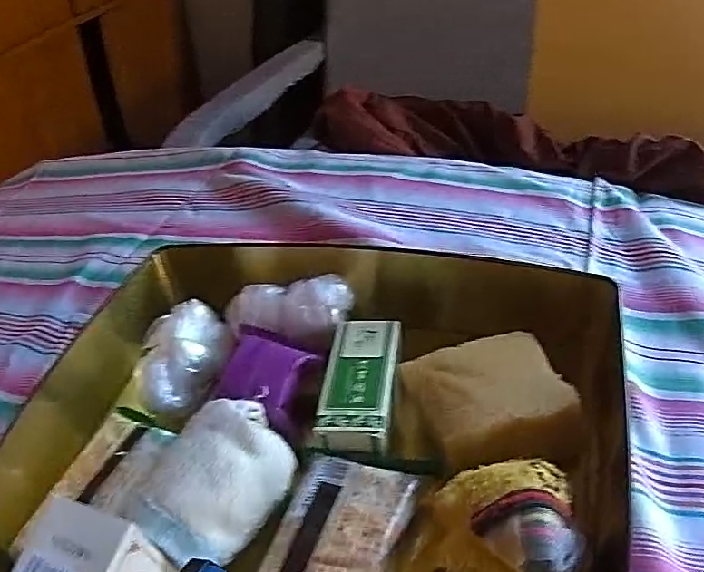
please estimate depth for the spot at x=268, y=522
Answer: Roughly 8.6 in.
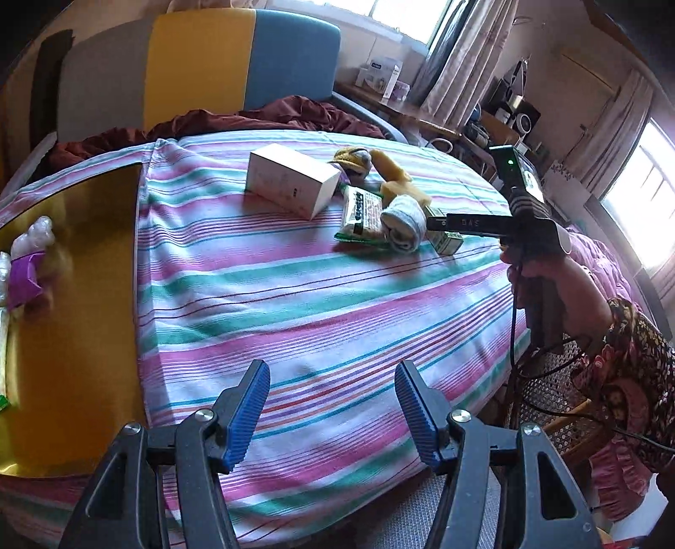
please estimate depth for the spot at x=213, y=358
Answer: Roughly 6.5 in.
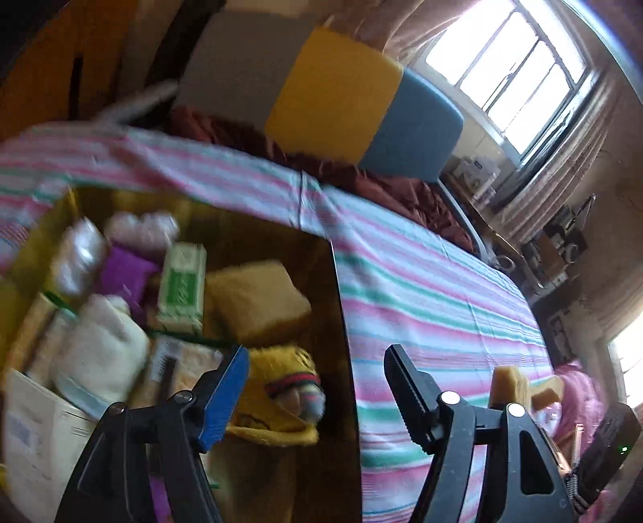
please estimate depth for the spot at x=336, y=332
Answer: Roughly 6.9 in.
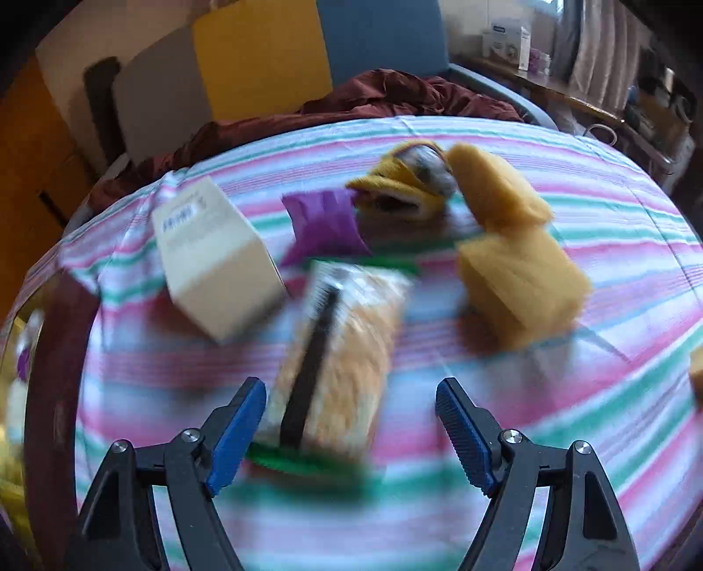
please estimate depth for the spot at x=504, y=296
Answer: Roughly 4.3 in.
